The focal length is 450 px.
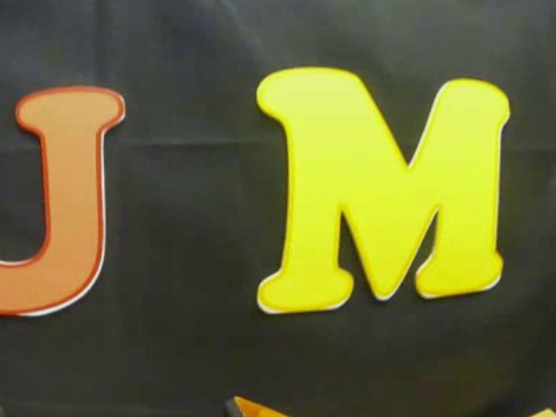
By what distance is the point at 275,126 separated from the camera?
0.27 metres

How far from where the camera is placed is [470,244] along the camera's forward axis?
30.7 cm

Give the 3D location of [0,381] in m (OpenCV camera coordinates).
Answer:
(-0.185, 0.142, 0.244)

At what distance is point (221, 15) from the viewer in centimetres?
24.5

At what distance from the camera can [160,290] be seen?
0.26m

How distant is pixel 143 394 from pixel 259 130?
0.697 feet

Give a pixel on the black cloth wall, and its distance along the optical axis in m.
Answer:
(155, 173), 0.251 m

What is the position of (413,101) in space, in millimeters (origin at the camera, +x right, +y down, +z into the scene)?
(93, -77, 276)

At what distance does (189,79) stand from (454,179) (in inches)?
7.58

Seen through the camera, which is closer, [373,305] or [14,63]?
[14,63]

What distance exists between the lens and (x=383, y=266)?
0.29m

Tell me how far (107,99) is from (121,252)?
0.352 feet

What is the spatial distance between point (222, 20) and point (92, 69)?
0.09 m

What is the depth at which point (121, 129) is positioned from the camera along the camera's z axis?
243mm

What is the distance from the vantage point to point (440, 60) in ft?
0.90

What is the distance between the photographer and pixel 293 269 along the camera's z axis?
280 millimetres
